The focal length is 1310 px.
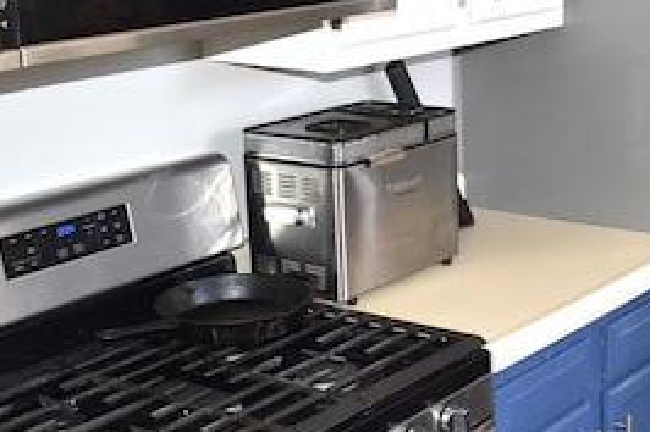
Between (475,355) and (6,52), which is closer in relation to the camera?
(6,52)

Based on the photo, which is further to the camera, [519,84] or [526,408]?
[519,84]

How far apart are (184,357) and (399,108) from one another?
753 millimetres

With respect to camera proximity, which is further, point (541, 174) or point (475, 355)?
point (541, 174)

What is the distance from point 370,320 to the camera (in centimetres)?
226

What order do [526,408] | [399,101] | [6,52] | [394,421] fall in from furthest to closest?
[399,101], [526,408], [394,421], [6,52]

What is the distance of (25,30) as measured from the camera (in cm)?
159

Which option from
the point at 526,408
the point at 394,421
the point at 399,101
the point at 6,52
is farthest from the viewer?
the point at 399,101

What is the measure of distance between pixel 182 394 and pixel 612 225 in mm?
1191

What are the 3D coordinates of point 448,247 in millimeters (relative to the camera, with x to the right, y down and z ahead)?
(243, 62, 2576)

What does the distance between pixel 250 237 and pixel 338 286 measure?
0.23 meters

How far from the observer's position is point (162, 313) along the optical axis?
2182 mm

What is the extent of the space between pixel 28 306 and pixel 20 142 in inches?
10.7

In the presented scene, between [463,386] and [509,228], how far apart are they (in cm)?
85

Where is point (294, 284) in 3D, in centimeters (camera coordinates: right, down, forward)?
(-5, 12, 226)

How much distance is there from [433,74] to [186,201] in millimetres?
830

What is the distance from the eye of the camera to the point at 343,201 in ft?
7.63

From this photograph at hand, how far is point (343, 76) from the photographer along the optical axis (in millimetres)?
2784

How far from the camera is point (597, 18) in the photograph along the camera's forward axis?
2707 mm

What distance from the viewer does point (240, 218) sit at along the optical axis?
8.09 feet

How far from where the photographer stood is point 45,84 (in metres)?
2.20

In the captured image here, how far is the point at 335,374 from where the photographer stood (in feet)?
6.64

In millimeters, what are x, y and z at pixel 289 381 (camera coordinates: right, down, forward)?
(-53, 252, 2004)
